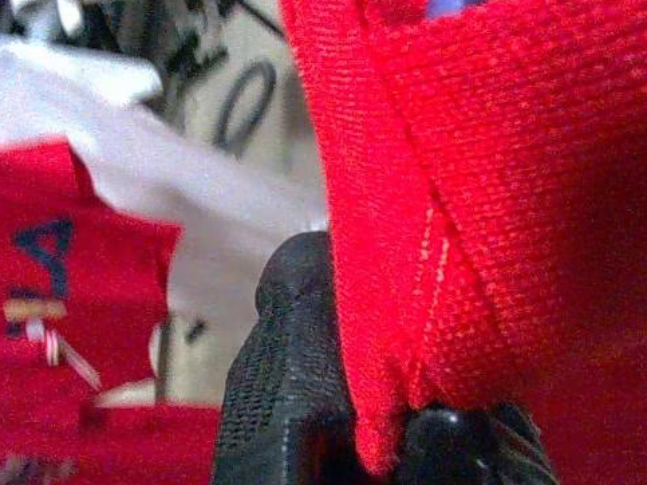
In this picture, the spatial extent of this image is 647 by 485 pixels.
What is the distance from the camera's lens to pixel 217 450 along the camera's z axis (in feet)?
0.200

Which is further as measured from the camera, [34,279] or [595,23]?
[34,279]

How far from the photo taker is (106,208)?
2.492ft

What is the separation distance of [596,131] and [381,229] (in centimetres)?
2.2

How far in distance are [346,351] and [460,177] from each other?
0.078 ft

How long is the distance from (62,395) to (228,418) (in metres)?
0.625

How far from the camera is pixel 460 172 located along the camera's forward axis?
51 millimetres

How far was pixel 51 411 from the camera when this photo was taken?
597 mm

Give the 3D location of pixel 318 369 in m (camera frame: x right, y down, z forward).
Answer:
(-0.001, 0.014, 0.062)

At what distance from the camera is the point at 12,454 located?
0.580m

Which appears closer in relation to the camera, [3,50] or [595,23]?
[595,23]

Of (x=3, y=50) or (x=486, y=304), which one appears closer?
(x=486, y=304)

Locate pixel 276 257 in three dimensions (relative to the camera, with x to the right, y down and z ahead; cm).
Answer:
(-0.7, 0.2, 8.4)

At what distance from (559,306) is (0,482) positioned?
2.341ft

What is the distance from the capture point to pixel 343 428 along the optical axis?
0.060 meters

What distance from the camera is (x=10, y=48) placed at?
29.92 inches

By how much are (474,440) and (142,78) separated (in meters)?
0.900

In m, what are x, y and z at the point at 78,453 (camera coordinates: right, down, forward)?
(-0.282, 0.242, 0.618)

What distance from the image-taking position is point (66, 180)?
697 mm

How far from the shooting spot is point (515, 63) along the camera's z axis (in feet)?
0.157

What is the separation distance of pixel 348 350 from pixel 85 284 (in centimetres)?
77.3
